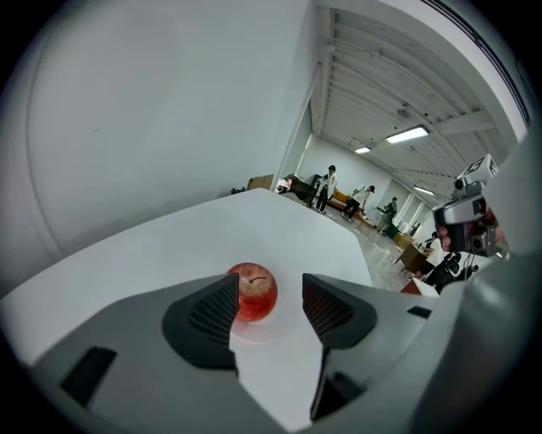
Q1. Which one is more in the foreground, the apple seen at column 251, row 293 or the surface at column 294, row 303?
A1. The apple seen at column 251, row 293, it seems.

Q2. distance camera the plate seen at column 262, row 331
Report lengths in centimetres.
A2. The camera is 15.0 cm from the plate seen at column 262, row 331.

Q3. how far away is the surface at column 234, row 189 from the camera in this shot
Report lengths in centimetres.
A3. 72.8 cm or so.

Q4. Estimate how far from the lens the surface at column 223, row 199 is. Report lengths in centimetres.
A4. Roughly 47.3 cm from the viewpoint.

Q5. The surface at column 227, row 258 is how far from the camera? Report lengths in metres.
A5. Approximately 0.253 m.

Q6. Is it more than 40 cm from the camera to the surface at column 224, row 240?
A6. no

